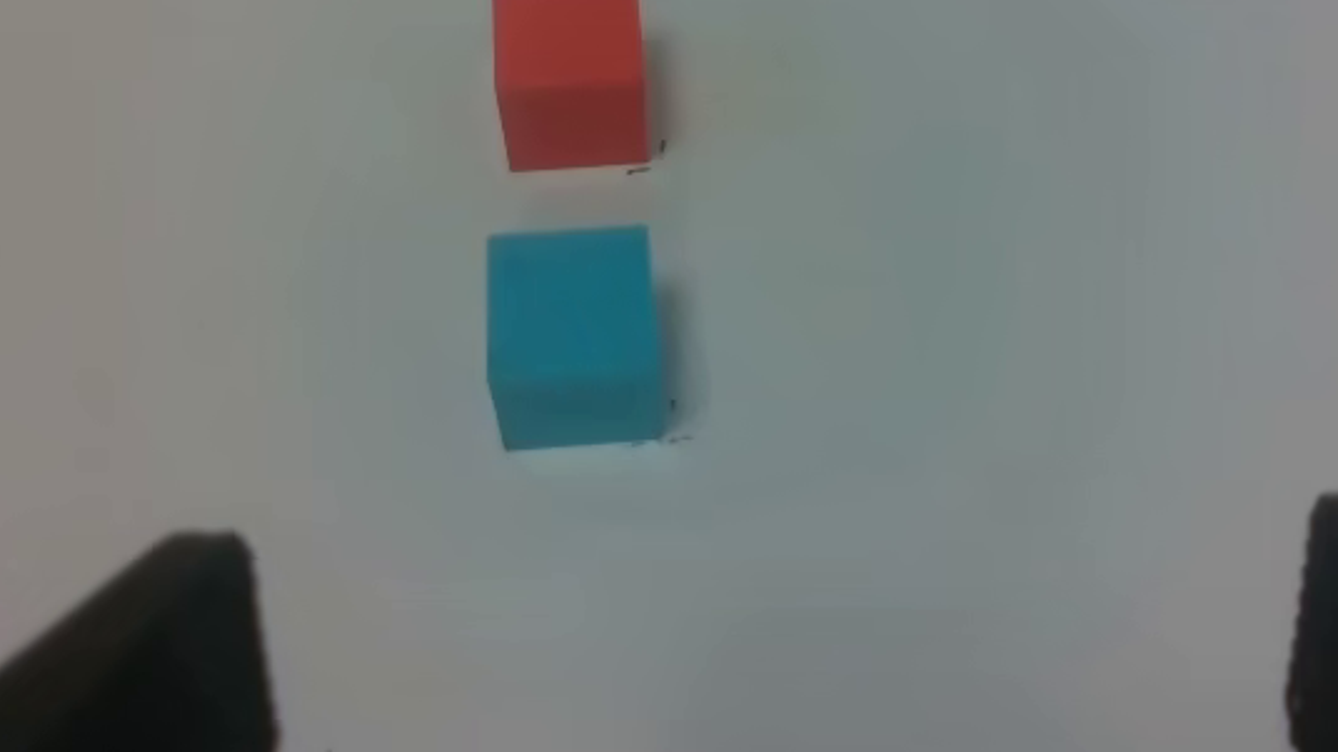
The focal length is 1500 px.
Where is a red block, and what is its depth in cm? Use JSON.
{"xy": [565, 63], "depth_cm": 40.2}
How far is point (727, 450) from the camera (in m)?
0.383
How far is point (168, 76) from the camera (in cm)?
45.0
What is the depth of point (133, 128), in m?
0.439
